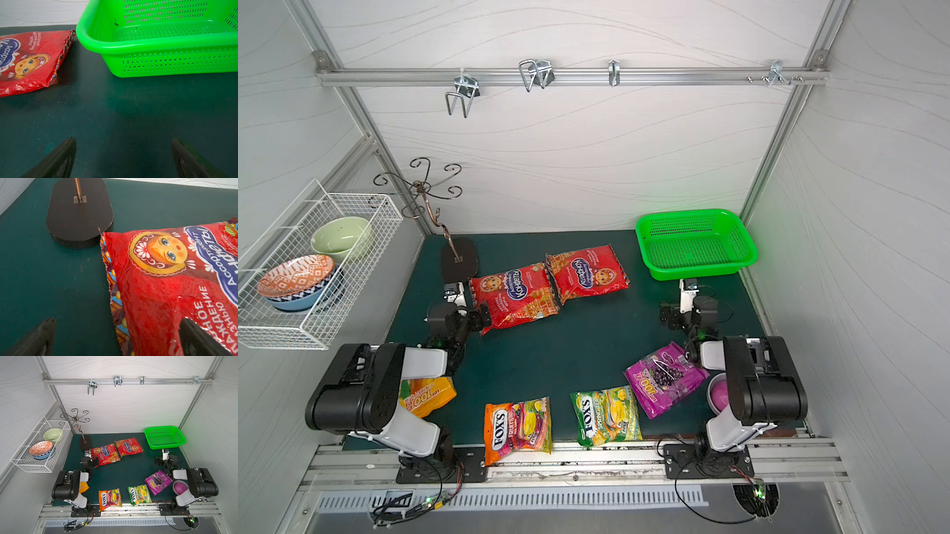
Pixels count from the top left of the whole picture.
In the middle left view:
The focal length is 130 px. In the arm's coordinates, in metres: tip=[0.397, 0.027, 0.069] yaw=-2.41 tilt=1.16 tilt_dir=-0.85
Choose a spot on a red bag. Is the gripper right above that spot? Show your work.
Red bag: at (195, 281)
Going straight down, the gripper lands at: (116, 335)
Offset right in the image ≈ 0.076 m
Offset up in the image ≈ 0.039 m
Image right, in the arm's axes = (cos(yaw), sin(yaw)) = (cos(-2.41), sin(-2.41)) = (-0.744, -0.668)
Image up, in the arm's axes = (-sin(yaw), cos(yaw)) = (0.668, -0.744)
Move = offset right × image right + offset up × image up = 0.076 × (-0.744, -0.668) + 0.039 × (0.668, -0.744) = (-0.030, -0.080) m
New position = tip + move = (0.397, 0.027) + (-0.030, -0.080) = (0.367, -0.053) m
Distance to move = √((-0.030)² + (-0.080)²) = 0.085 m
Lined up (within 0.02 m)? 0.085 ≥ 0.02, so no
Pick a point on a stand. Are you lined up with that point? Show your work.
Stand: at (78, 210)
Going straight down, the gripper lands at: (116, 335)
Offset right in the image ≈ -0.072 m
Offset up in the image ≈ 0.186 m
Image right, in the arm's axes = (cos(yaw), sin(yaw)) = (cos(-2.41), sin(-2.41)) = (-0.744, -0.668)
Image up, in the arm's axes = (-sin(yaw), cos(yaw)) = (0.668, -0.744)
Move = offset right × image right + offset up × image up = -0.072 × (-0.744, -0.668) + 0.186 × (0.668, -0.744) = (0.178, -0.090) m
New position = tip + move = (0.397, 0.027) + (0.178, -0.090) = (0.575, -0.063) m
Distance to move = √(0.178² + (-0.090)²) = 0.199 m
Lined up (within 0.02 m)? 0.199 ≥ 0.02, so no
